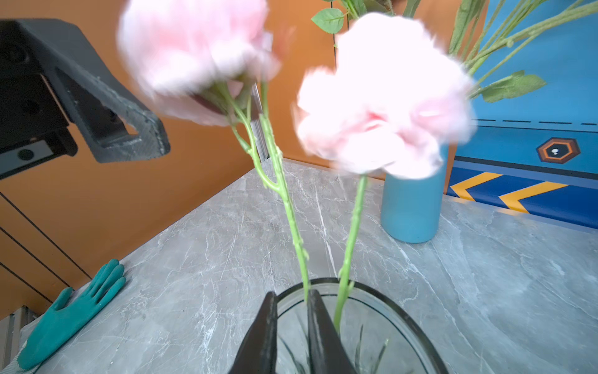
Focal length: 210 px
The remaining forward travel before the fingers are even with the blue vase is 23 cm.
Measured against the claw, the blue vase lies right.
